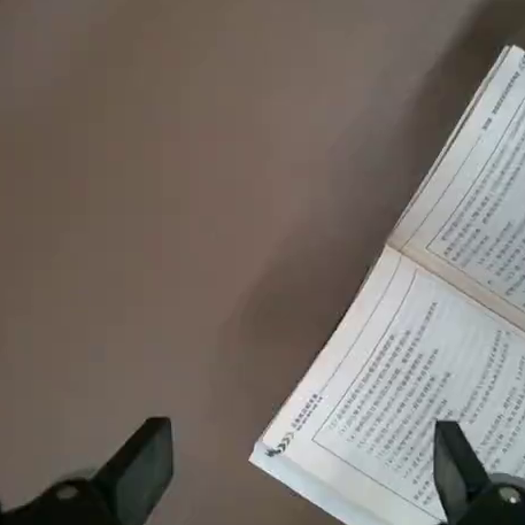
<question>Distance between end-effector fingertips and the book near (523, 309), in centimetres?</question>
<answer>18.7 cm</answer>
